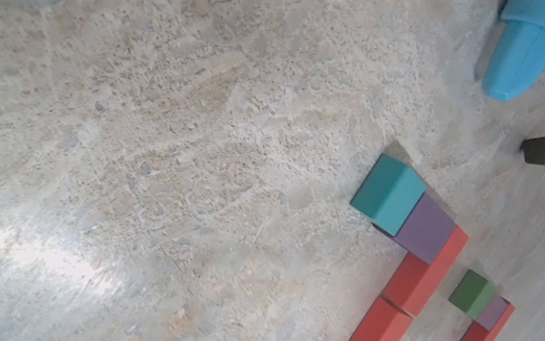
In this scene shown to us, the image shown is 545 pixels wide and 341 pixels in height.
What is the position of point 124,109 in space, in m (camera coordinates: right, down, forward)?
(-0.046, -0.017, 0.120)

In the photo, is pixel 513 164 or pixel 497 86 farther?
pixel 513 164

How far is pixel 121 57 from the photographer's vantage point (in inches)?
4.43

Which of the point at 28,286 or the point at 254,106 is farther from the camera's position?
the point at 254,106

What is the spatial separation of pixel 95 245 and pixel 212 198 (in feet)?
0.153

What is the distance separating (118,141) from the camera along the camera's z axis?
0.123 metres

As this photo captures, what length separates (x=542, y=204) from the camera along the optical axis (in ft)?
1.402

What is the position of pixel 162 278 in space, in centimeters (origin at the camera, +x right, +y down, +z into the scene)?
(-4.3, 3.9, 16.0)

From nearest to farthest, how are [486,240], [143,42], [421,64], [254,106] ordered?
1. [143,42]
2. [254,106]
3. [421,64]
4. [486,240]

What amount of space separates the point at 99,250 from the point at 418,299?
22.2 cm

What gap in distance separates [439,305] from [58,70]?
0.347 metres

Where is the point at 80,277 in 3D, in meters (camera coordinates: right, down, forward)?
(-0.066, 0.034, 0.135)

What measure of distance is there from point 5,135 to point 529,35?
23.7cm

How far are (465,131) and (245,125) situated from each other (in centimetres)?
16.9

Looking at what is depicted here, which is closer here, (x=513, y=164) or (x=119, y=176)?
(x=119, y=176)

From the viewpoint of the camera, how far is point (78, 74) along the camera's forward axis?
0.348 ft

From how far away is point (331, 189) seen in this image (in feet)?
0.686

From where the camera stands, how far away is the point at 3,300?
0.120 meters

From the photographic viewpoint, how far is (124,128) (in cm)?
12.3

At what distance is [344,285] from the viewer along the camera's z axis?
0.843ft

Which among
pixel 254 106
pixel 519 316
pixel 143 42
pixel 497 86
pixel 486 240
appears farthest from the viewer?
pixel 519 316

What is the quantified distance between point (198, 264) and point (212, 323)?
0.036m

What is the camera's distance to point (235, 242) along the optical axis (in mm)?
180
